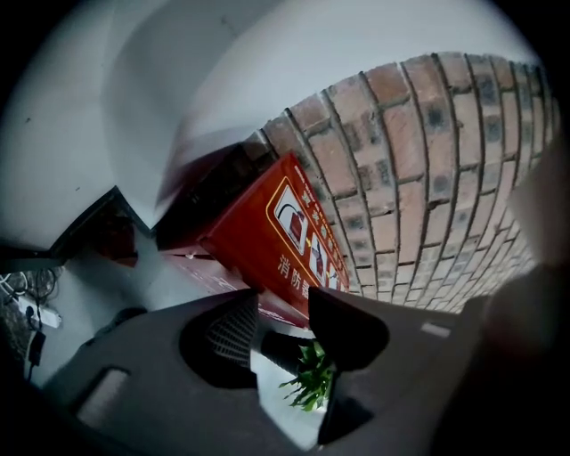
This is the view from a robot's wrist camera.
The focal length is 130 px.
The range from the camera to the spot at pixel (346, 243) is 32.2 cm.
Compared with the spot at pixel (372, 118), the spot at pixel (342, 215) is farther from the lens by 13.2 cm.
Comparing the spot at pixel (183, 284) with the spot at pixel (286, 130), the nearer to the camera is the spot at pixel (286, 130).
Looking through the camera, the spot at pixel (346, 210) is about 26.1 cm away.
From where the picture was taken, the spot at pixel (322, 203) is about 27.1 cm away.
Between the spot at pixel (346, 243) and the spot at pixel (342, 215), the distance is 9.0 cm.
